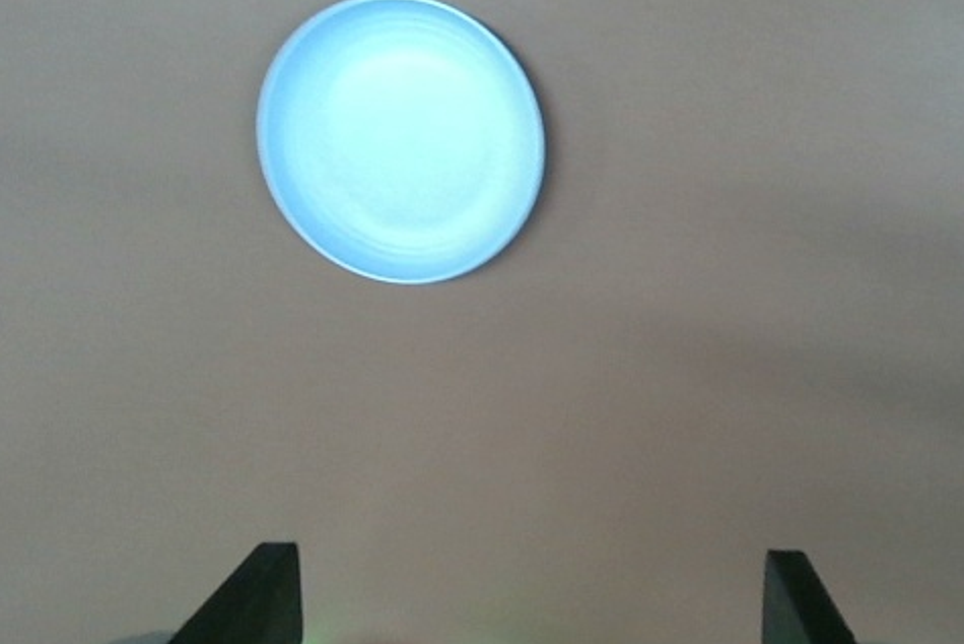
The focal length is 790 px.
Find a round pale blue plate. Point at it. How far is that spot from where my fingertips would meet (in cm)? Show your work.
Where the fingertips would meet: pixel (533, 594), depth ≈ 16.4 cm
Round pale blue plate: pixel (398, 116), depth ≈ 56.2 cm
Ahead = object depth - fingertip depth = 56.2 - 16.4 = 39.8 cm
Right of the fingertips ≈ -12.1 cm
Down from the fingertips ≈ -19.1 cm
Straight-line distance = √(ahead² + right² + down²) = √(39.8² + (-12.1)² + (-19.1)²) = 45.8 cm
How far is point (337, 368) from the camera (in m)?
0.62
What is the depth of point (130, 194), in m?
0.59
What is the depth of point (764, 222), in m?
0.57
